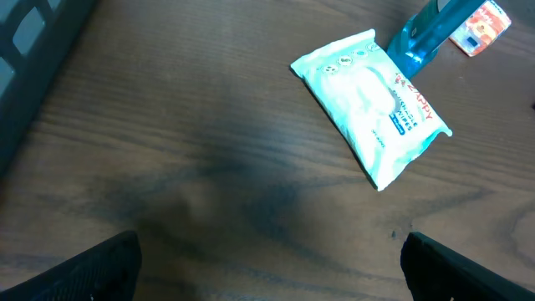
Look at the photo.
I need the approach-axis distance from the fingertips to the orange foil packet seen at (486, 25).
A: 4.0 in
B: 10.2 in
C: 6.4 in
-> B: 10.2 in
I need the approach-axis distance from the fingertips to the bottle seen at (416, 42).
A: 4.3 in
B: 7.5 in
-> B: 7.5 in
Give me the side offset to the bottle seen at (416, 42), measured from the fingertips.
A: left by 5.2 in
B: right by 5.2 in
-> B: right by 5.2 in
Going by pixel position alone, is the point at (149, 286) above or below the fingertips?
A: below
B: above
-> A: below
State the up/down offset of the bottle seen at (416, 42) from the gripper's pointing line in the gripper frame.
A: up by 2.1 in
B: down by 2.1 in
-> A: up by 2.1 in
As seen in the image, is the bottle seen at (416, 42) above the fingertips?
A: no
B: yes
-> B: yes
